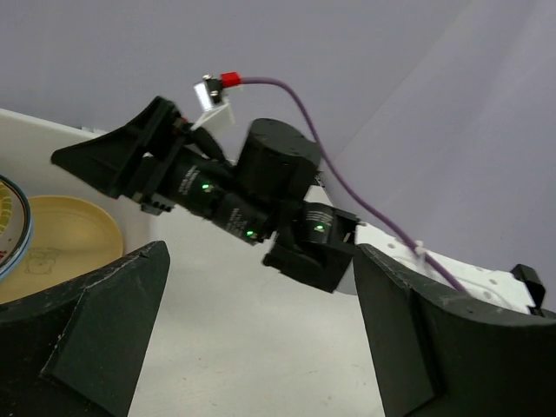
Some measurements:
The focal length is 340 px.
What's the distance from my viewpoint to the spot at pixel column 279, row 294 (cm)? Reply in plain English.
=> The spot at pixel column 279, row 294 appears at a camera distance of 70 centimetres.
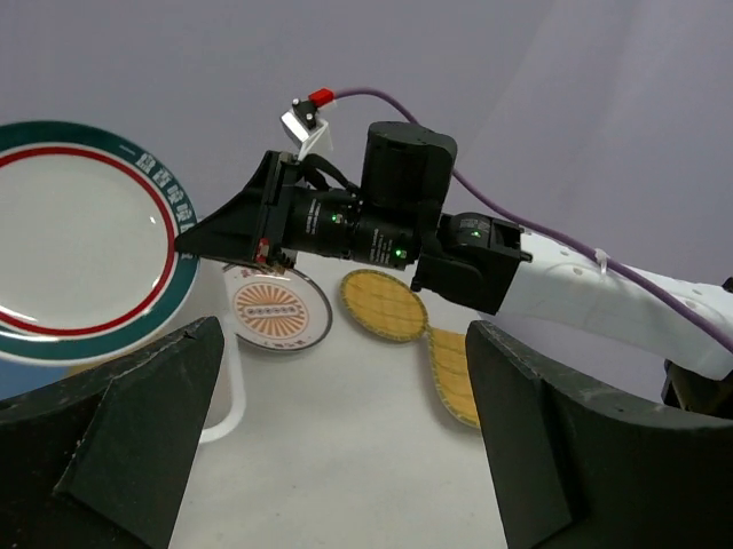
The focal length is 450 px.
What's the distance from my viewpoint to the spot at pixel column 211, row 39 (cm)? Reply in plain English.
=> The spot at pixel column 211, row 39 appears at a camera distance of 63 centimetres.
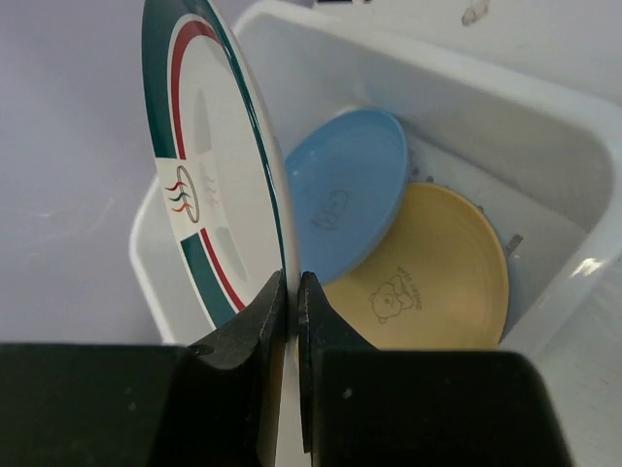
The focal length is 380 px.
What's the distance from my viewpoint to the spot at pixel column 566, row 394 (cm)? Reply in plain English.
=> The spot at pixel column 566, row 394 appears at a camera distance of 27 centimetres.
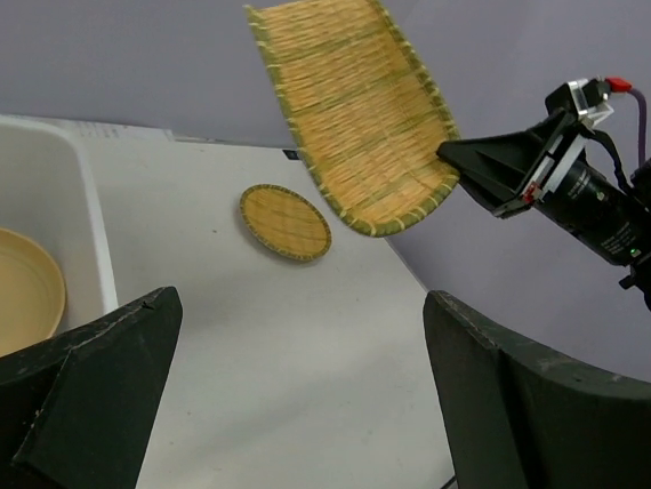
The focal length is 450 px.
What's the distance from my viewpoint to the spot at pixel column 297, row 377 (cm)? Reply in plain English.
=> The spot at pixel column 297, row 377 appears at a camera distance of 60 centimetres.
